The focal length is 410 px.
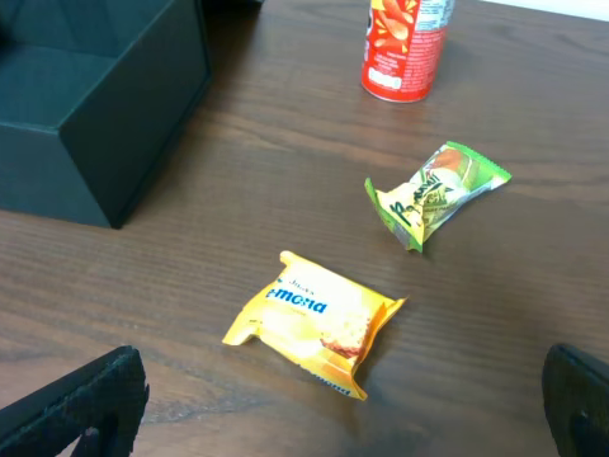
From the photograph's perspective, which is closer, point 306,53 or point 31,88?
point 31,88

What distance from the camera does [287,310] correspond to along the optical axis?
20.8cm

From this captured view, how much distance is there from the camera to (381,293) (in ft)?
0.798

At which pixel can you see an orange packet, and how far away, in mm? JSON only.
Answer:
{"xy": [312, 321], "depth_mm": 204}

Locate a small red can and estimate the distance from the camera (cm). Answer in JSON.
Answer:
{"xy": [404, 50], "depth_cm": 32.4}

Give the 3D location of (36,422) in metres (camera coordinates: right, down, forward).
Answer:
(-0.043, 0.031, 0.070)

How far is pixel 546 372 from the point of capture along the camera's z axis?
0.295ft

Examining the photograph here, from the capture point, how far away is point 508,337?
227 mm

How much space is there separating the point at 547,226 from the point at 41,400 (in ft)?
0.982

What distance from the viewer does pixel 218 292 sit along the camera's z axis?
0.243 metres

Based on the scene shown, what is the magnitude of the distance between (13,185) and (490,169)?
0.993 feet

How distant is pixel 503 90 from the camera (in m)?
0.381

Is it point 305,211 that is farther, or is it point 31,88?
point 31,88

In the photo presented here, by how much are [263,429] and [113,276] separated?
124 millimetres

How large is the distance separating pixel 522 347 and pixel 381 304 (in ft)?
0.288

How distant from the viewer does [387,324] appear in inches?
9.10

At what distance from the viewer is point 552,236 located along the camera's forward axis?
272mm

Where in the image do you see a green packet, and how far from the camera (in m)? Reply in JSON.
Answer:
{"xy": [437, 191], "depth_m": 0.254}

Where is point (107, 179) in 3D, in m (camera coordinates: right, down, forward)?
(-0.114, -0.028, 0.248)

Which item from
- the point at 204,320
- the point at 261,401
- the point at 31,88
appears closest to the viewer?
the point at 261,401
